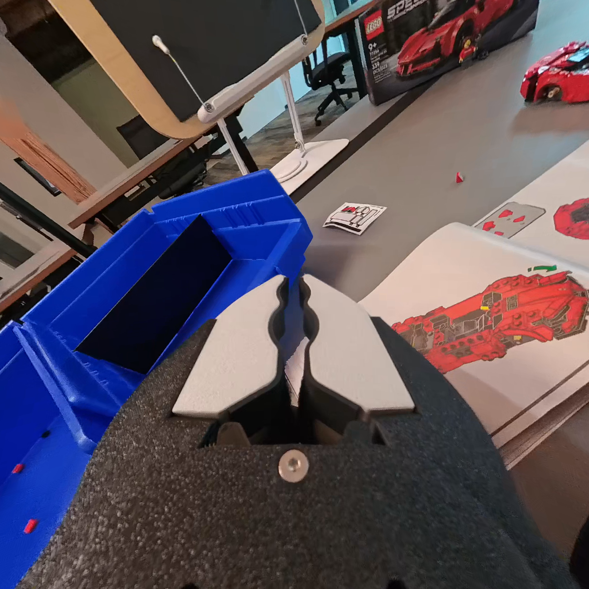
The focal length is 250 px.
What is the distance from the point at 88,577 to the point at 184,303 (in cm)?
29.2

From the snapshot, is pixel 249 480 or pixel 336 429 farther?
pixel 336 429

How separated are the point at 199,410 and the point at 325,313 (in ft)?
0.179

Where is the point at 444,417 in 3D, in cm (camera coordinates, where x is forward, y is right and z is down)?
(6.2, 3.7, 3.1)

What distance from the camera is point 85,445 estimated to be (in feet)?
0.338

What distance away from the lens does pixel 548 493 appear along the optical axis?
110 millimetres

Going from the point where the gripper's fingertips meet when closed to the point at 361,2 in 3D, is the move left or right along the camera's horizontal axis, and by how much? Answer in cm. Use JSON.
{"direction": "right", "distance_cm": 52.1}

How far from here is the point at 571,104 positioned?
0.265 meters

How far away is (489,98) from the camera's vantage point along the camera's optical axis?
1.142ft

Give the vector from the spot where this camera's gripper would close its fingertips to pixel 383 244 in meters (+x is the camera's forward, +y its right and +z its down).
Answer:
(0.112, 0.093, -0.043)

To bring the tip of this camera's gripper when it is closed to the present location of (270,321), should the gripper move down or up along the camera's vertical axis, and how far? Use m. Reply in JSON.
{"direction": "down", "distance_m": 0.019}

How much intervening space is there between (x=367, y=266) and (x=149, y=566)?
0.240 m

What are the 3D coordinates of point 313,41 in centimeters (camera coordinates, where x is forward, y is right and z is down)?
(40.3, 3.1, -41.2)

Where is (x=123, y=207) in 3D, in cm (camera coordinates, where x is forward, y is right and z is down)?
(133.7, -92.5, -46.9)

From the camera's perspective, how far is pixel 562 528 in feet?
0.338

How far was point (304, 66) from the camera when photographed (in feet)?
8.949

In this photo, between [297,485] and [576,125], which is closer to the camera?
[297,485]

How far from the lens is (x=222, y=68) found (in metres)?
0.351

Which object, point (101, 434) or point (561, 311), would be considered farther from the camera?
point (561, 311)

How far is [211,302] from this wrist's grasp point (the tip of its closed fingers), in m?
0.204

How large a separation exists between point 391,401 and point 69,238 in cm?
150.1

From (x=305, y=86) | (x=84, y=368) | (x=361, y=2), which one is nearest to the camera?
(x=84, y=368)

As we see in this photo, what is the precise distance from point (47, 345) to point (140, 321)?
73mm

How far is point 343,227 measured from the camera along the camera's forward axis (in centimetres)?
29.7

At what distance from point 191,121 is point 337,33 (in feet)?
8.293

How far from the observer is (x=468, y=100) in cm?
37.1

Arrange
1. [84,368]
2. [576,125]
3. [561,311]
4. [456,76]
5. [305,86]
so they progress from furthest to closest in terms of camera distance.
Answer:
1. [305,86]
2. [456,76]
3. [576,125]
4. [84,368]
5. [561,311]
